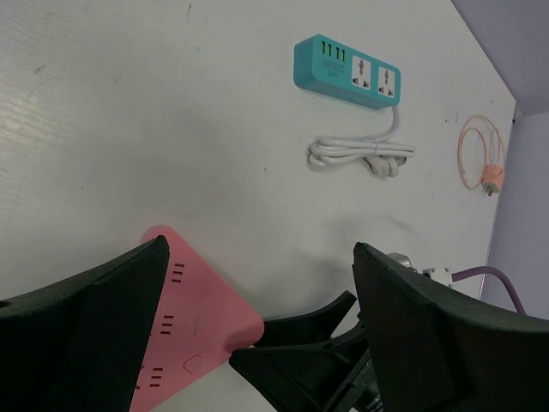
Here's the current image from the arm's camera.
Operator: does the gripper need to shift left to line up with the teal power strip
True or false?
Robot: False.
